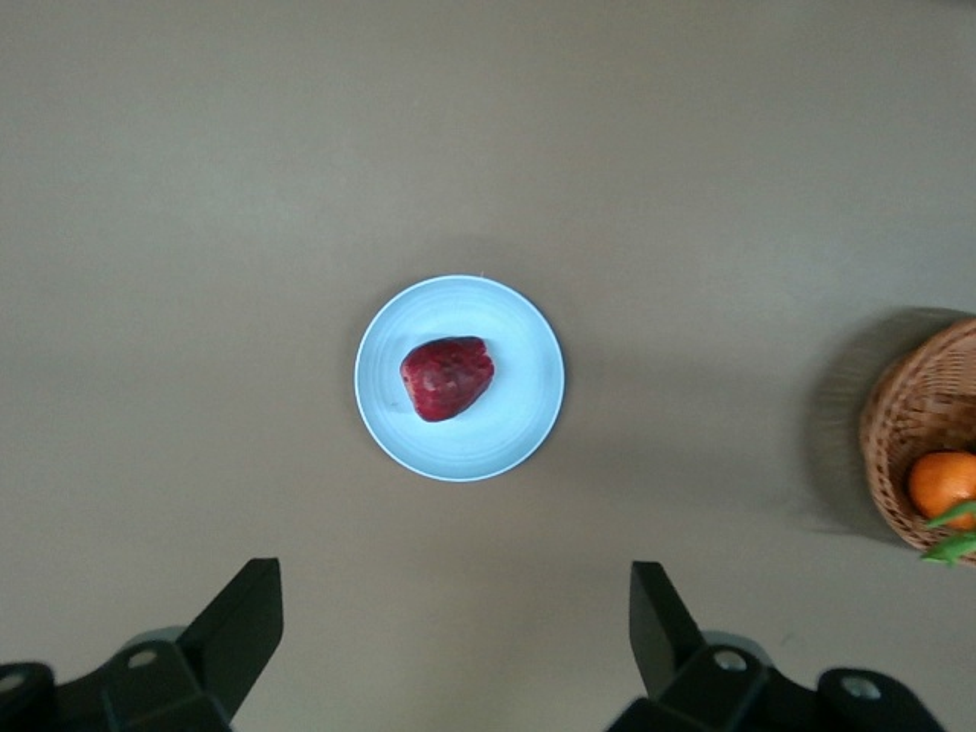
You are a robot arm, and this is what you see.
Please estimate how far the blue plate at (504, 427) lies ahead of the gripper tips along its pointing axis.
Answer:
42.1 cm
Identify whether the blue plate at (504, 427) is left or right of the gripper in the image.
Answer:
Right
